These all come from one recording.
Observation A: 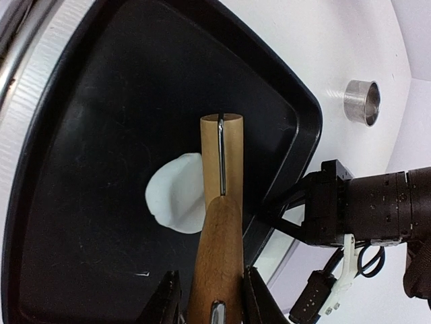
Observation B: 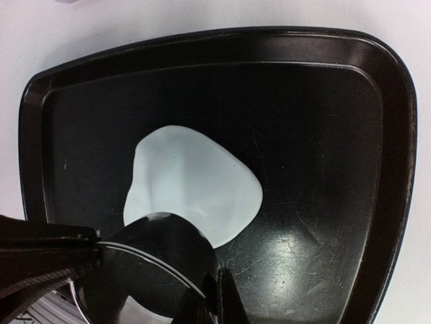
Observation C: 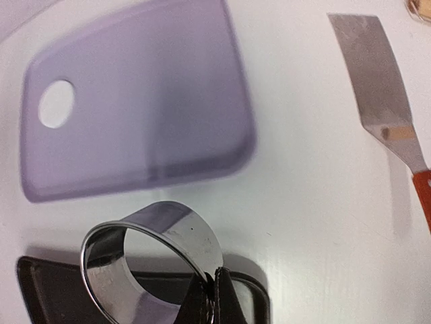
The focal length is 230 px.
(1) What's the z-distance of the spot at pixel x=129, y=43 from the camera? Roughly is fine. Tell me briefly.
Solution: About 23 centimeters.
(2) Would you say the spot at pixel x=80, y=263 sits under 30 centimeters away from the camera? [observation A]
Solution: yes
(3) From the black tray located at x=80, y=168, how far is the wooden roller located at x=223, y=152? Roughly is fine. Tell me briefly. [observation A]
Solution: I get 10 centimeters.
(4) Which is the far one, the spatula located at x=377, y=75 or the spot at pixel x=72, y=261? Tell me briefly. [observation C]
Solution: Looks like the spot at pixel x=72, y=261.
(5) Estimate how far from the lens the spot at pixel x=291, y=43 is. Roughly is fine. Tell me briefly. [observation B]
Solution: Around 12 centimeters.
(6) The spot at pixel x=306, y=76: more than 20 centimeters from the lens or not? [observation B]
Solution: no
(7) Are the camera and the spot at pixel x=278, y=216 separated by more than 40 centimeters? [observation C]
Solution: no
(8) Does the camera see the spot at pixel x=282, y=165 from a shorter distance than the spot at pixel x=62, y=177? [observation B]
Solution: yes
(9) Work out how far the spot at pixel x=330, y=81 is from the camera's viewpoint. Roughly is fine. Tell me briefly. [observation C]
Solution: Maybe 20 centimeters.
